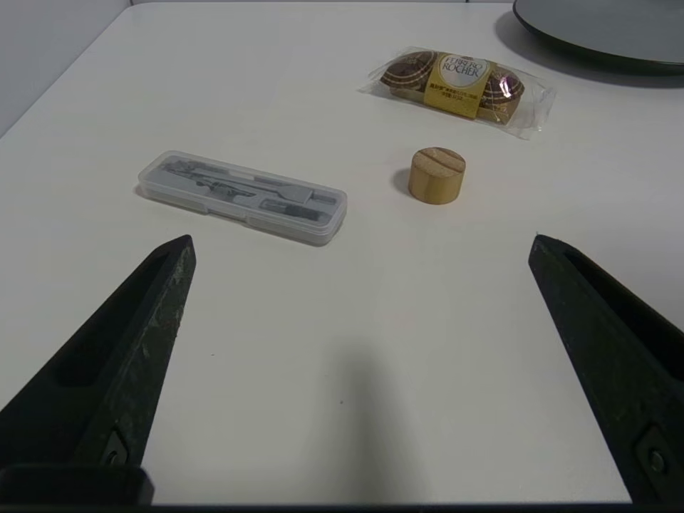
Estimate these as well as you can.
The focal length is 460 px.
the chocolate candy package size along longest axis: 131 millimetres
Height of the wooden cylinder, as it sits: 22 millimetres
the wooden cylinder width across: 30 millimetres
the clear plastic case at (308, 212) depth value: 254 millimetres
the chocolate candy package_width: 43 millimetres
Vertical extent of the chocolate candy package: 31 millimetres
